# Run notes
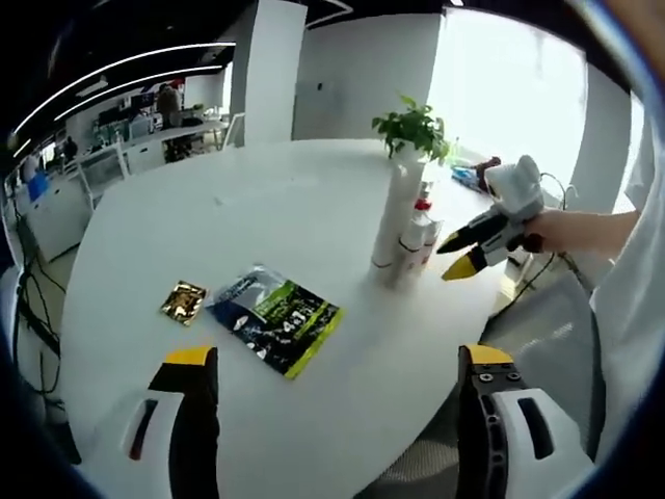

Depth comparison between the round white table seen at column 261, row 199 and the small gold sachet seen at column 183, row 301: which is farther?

the round white table

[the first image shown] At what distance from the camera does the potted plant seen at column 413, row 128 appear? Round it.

about 34in

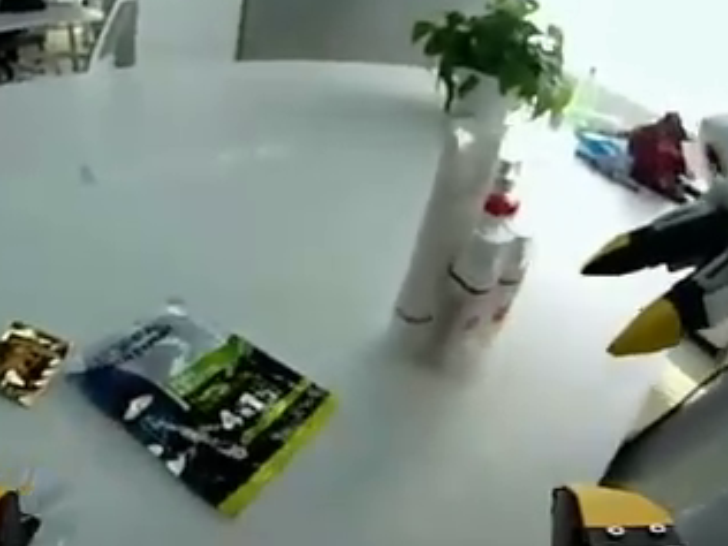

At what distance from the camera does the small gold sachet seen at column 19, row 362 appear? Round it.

about 11in

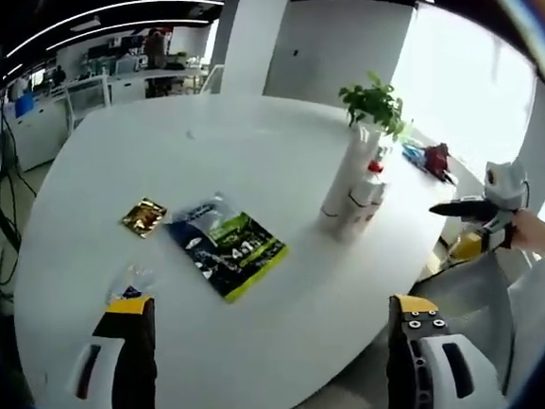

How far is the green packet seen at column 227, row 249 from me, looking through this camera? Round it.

about 10in

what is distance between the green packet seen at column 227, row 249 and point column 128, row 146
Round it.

about 16in

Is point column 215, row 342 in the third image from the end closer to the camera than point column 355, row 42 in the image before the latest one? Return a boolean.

true

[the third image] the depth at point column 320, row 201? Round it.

about 16in

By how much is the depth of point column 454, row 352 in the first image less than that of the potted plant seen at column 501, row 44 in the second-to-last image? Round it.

28in

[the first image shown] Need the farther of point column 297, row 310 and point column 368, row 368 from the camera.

point column 297, row 310

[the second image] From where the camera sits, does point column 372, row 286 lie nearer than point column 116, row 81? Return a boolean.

true

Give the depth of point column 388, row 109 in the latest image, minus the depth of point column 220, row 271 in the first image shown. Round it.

19in

